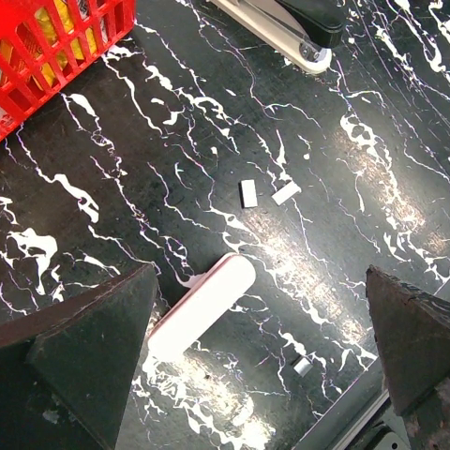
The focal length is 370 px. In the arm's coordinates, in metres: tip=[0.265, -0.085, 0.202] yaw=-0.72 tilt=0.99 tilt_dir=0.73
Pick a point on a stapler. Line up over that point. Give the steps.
Stapler: pixel (302, 28)
Where the gripper would land: (224, 272)
Offset right in the image: about 0.062 m
Offset up in the image: about 0.217 m
Image right, in the arm's axes = (cos(yaw), sin(yaw)) = (cos(-0.72), sin(-0.72)) = (0.752, -0.659)
Image up, in the arm's axes = (-sin(yaw), cos(yaw)) = (0.659, 0.752)
Move = offset right * image right + offset up * image up = 0.062 * (0.752, -0.659) + 0.217 * (0.659, 0.752) = (0.190, 0.122) m
Target = tip + move = (0.265, -0.085) + (0.190, 0.122) = (0.455, 0.037) m
Distance to move = sqrt(0.190^2 + 0.122^2) = 0.226 m
Already lined up (within 0.02 m)? 0.226 >= 0.02, so no
